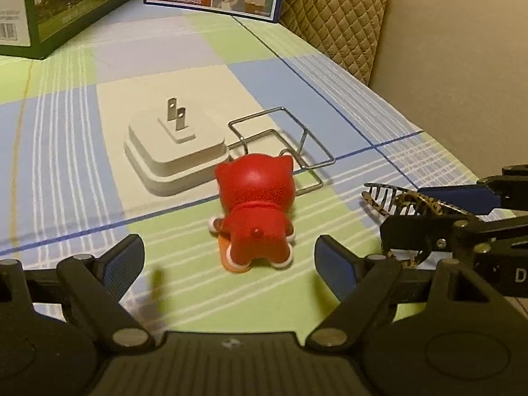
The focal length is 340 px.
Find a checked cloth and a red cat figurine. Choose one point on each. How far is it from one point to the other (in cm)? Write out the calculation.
Checked cloth: pixel (66, 123), depth: about 26.9 cm
Red cat figurine: pixel (255, 209), depth: about 18.3 cm
Offset in the image plane: about 16.5 cm
Depth offset = 26.9 - 18.3 = 8.6 cm
Distance = sqrt(offset in the image plane^2 + depth offset^2) = sqrt(16.5^2 + 8.6^2) = 18.6 cm
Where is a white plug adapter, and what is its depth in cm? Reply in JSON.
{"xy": [176, 150], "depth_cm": 21.8}
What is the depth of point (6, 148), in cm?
23.5
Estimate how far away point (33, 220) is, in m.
0.191
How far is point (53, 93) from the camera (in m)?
0.299
